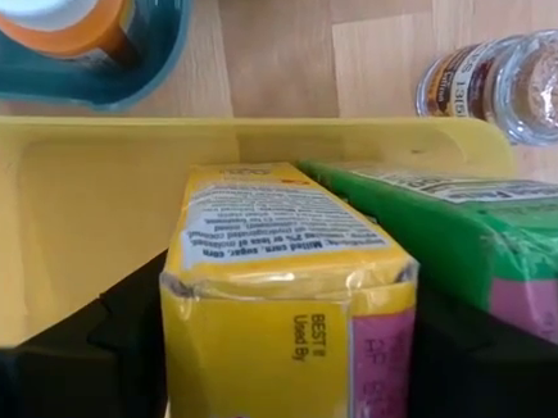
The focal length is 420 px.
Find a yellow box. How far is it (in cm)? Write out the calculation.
Position in the image: (271, 267)
Endpoints: (160, 294), (416, 294)
Span in pixels = 416 - 160 = 256 px
Actual span: about 3.9 cm
Distance from the camera = focal length * actual span / span in pixels = 420 * 3.9 / 256 = 6.4 cm
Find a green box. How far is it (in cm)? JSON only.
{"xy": [486, 240], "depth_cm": 7.3}
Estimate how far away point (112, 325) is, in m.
0.065
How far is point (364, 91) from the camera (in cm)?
18.7
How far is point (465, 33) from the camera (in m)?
0.187
